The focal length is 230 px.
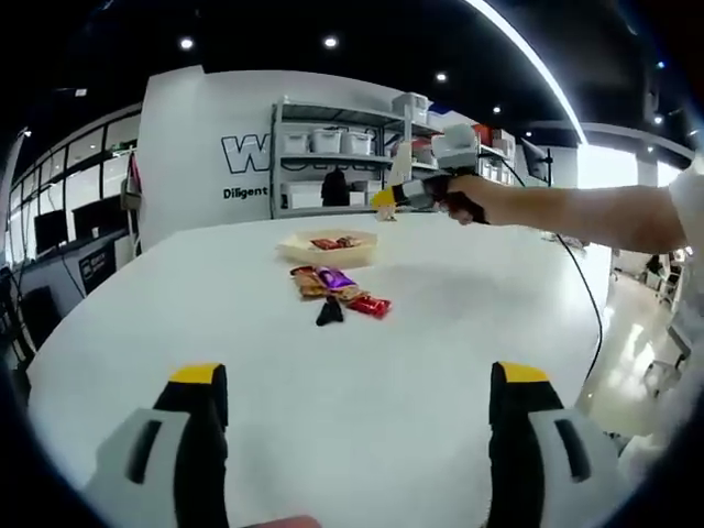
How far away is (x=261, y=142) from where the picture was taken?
2.21 metres

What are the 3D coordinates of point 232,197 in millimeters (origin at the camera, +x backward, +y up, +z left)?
(-2239, 736, 1364)

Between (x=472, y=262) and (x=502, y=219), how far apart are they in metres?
0.18

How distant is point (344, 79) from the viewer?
2.40 m

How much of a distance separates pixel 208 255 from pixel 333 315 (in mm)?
407

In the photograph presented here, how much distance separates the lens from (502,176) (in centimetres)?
351.4

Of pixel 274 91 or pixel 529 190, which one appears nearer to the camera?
pixel 529 190

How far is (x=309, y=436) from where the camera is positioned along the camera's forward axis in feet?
0.35

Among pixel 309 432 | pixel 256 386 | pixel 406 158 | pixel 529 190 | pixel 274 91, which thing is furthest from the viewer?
pixel 274 91

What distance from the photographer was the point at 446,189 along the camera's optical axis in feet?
0.98

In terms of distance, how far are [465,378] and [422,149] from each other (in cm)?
324.9

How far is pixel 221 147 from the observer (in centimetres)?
200.0

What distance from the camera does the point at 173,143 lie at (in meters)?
1.64

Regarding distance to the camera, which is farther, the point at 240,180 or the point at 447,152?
the point at 240,180

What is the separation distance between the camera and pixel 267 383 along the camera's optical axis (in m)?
0.15

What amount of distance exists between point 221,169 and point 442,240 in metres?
2.44

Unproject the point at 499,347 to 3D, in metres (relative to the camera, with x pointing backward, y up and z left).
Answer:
(-0.182, -0.080, -0.139)
